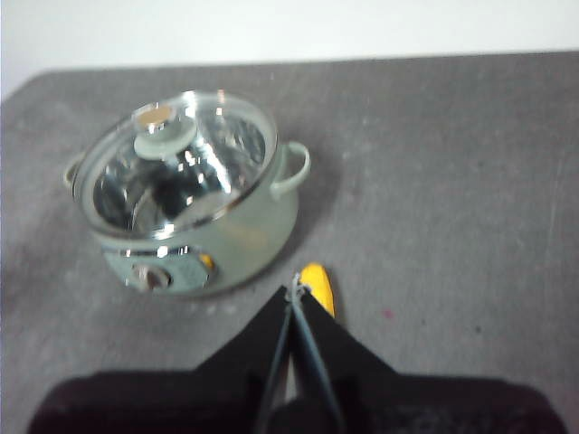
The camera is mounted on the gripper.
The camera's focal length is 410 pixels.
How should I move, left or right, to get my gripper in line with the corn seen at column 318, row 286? The answer is right.
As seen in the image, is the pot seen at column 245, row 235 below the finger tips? No.
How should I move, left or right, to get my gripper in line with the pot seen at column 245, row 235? The answer is left.
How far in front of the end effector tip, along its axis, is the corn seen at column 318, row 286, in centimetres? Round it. The corn seen at column 318, row 286 is 27 centimetres ahead.
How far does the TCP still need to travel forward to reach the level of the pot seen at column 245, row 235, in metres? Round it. Approximately 0.28 metres.
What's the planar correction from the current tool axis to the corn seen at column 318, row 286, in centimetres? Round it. You'd move 2 centimetres to the right and 16 centimetres down.
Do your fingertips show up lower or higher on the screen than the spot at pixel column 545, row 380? The fingertips are higher in the camera image.
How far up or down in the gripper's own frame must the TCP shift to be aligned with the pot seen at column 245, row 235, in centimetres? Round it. In the gripper's frame, the vertical correction needed to align with the pot seen at column 245, row 235 is 10 centimetres down.
